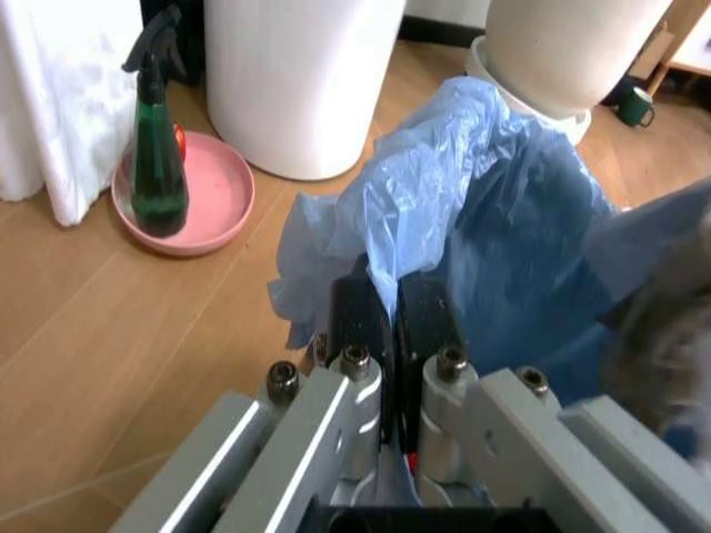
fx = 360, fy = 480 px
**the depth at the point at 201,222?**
approx. 22.5 in

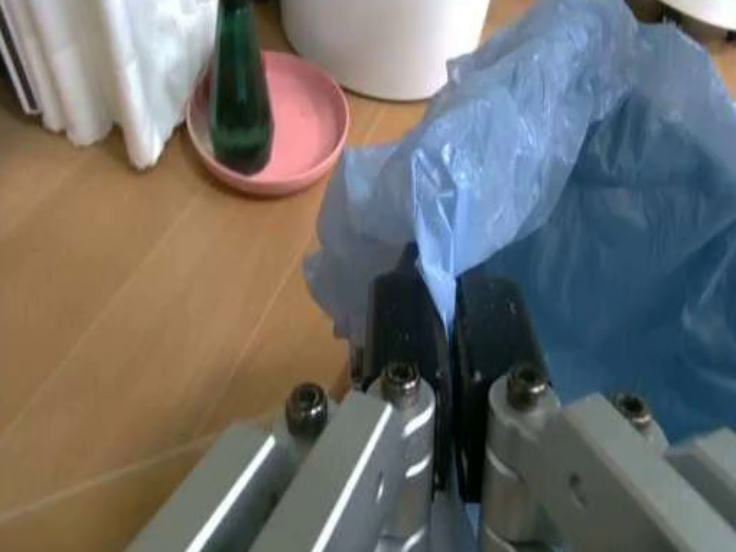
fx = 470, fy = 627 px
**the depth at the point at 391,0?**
approx. 24.5 in

